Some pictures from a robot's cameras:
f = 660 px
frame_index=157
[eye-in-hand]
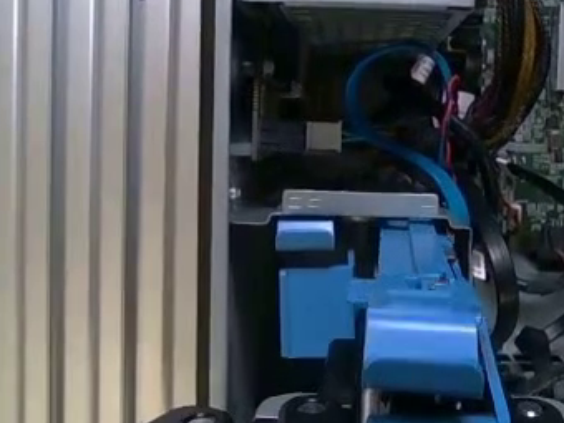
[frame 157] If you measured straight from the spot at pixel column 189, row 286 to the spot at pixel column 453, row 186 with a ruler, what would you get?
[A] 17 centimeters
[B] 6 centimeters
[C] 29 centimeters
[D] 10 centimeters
A
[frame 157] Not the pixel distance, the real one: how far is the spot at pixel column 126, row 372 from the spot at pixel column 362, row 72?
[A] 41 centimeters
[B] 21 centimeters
B
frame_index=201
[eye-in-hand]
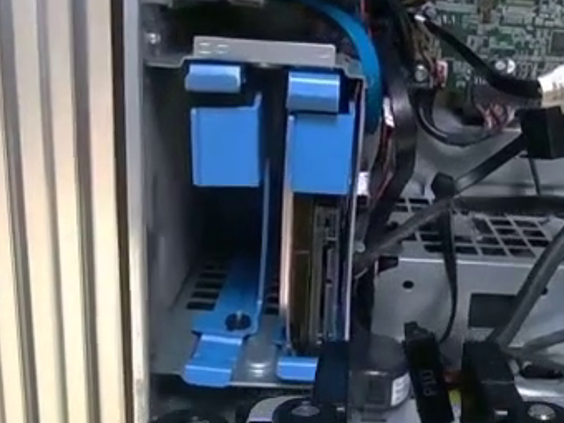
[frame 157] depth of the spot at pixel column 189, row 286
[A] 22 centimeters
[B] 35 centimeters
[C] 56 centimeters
B
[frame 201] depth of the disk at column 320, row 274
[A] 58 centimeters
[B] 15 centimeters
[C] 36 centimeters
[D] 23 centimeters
D
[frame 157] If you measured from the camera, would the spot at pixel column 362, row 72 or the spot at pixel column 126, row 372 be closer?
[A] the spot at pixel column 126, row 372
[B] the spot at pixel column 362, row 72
B
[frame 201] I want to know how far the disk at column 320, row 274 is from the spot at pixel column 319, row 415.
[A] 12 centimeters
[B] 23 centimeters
A
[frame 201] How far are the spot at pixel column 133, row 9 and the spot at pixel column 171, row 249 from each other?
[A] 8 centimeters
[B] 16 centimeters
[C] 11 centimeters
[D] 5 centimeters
C
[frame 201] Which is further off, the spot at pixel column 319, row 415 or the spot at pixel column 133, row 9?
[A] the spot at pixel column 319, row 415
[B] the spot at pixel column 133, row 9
B
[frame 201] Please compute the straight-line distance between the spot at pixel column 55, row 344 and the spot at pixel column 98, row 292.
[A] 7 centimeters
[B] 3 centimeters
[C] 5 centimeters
C
